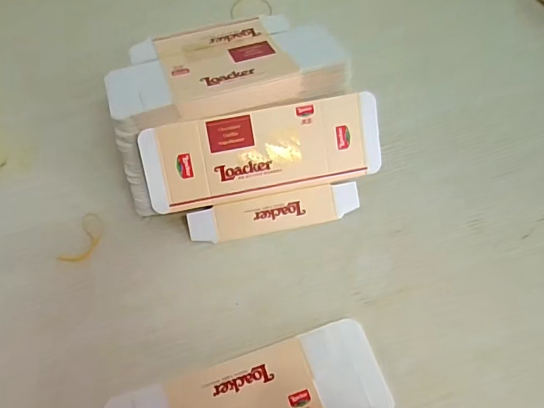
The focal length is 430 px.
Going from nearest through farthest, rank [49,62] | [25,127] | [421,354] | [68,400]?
[68,400]
[421,354]
[25,127]
[49,62]

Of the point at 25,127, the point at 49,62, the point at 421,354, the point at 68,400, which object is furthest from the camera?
the point at 49,62

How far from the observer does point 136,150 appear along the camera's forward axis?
326mm

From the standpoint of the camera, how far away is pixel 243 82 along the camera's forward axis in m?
0.337

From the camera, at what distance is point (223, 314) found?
1.070 ft

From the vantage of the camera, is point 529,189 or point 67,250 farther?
point 529,189

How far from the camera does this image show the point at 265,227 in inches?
14.16

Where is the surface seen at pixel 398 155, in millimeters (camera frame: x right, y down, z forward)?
(116, -44, 402)

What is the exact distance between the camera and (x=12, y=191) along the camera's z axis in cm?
36.1

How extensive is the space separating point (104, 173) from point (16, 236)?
0.286ft

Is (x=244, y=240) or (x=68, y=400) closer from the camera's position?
(x=68, y=400)

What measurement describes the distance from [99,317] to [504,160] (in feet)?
1.228

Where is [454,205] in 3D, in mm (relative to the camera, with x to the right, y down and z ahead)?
(158, 1, 382)

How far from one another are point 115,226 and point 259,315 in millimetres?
141

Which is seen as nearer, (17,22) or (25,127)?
(25,127)

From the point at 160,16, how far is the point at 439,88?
32.6 cm

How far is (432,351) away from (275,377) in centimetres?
11.9

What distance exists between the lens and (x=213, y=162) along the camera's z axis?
13.47 inches

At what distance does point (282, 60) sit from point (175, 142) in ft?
0.364

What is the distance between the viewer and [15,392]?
0.291 m

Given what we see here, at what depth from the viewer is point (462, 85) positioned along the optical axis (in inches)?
18.05

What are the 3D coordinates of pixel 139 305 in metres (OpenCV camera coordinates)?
(-0.102, 0.078, 0.324)

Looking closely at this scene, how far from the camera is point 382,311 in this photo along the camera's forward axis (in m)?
0.336
